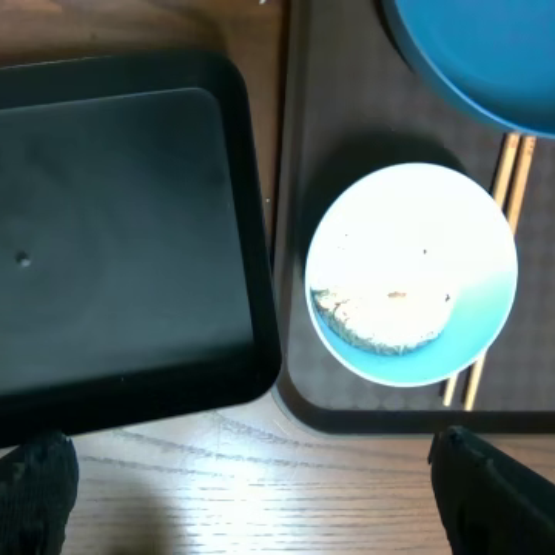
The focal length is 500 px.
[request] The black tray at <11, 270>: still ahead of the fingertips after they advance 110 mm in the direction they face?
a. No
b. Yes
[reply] b.
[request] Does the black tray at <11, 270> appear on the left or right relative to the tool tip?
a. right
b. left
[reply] b.
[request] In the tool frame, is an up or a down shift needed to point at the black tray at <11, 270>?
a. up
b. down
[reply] b.
